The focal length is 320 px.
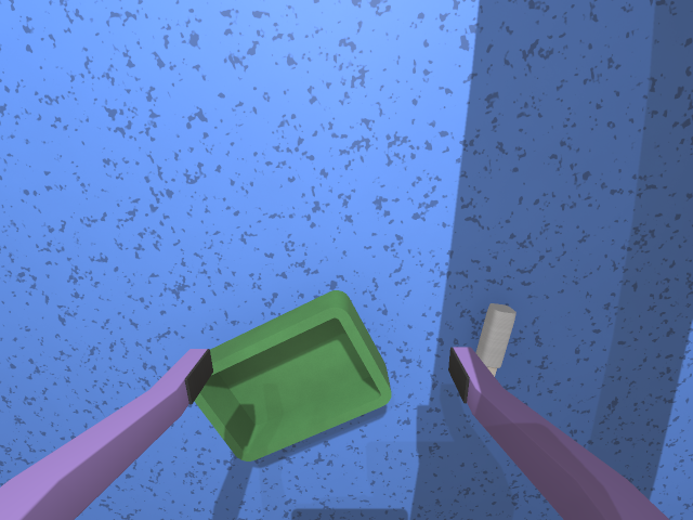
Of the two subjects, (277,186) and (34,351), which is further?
(34,351)

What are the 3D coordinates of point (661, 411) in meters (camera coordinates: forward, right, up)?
(0.235, 0.233, -0.112)

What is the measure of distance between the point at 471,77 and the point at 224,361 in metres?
0.218

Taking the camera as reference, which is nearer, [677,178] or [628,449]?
[677,178]

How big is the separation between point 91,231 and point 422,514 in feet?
1.071

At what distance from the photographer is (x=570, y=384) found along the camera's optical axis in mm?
229

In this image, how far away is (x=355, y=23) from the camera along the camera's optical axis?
0.169 m

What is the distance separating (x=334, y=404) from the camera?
0.706 feet

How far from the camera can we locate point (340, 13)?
0.168m

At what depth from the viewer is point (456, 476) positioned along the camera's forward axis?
0.252 metres

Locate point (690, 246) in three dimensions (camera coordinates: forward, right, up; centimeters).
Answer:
(20.1, 21.8, 0.9)

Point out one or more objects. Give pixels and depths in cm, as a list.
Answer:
- plug [495,336]: 20.3 cm
- tray [293,378]: 22.5 cm

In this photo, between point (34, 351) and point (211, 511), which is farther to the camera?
point (211, 511)

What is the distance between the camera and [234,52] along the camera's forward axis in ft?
0.568

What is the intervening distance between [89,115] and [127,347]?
5.89 inches

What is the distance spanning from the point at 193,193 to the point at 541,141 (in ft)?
0.688

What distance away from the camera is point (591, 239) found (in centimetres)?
20.0

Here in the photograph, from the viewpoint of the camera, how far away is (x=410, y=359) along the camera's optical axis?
22.4 centimetres
